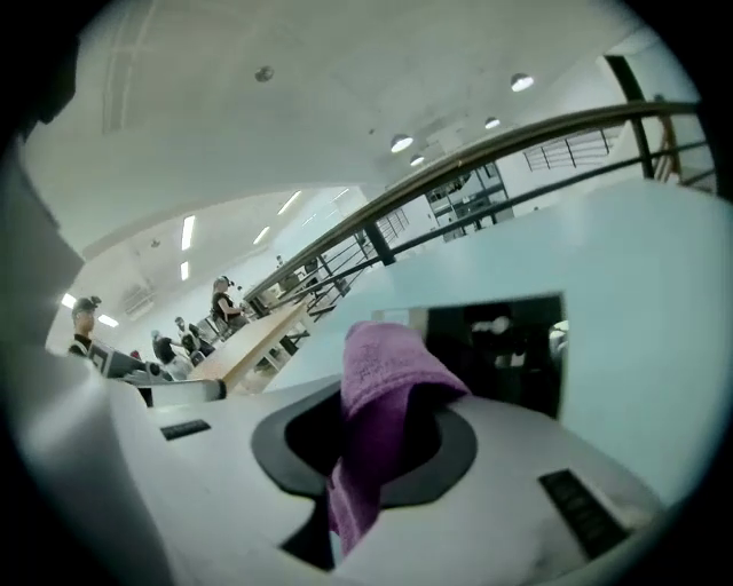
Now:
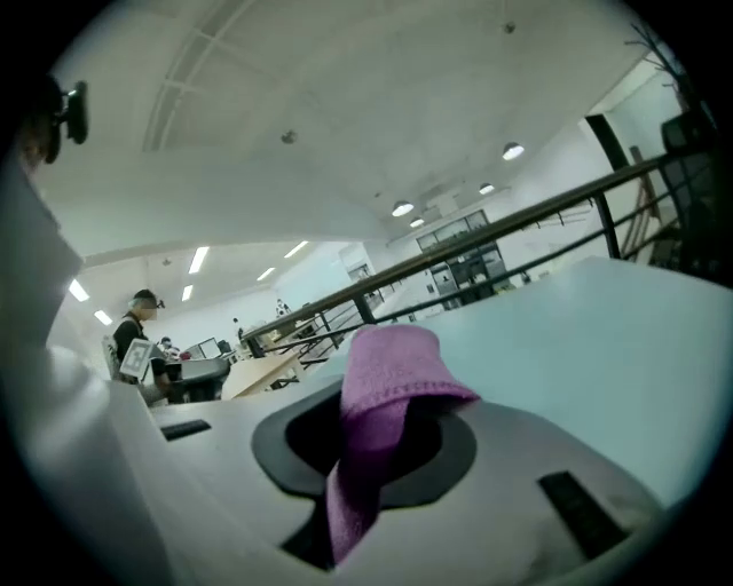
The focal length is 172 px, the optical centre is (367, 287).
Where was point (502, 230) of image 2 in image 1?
[537, 138]
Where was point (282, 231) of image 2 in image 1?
[269, 181]
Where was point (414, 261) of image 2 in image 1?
[435, 172]
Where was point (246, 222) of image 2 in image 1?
[229, 177]
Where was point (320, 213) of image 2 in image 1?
[309, 157]
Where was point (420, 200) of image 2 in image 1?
[420, 136]
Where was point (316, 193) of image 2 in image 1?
[302, 136]
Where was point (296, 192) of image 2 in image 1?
[279, 138]
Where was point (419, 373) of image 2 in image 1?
on the gripper
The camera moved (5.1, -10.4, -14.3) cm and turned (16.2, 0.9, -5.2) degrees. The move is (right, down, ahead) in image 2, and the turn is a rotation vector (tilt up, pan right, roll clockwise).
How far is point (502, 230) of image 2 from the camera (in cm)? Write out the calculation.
Match in image 1: (537, 138)
Lens distortion: too large to triangulate
Depth ≈ 58.6 cm
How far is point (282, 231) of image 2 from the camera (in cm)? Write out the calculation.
Match in image 1: (269, 181)
Lens distortion: too large to triangulate
Depth ≈ 238.7 cm
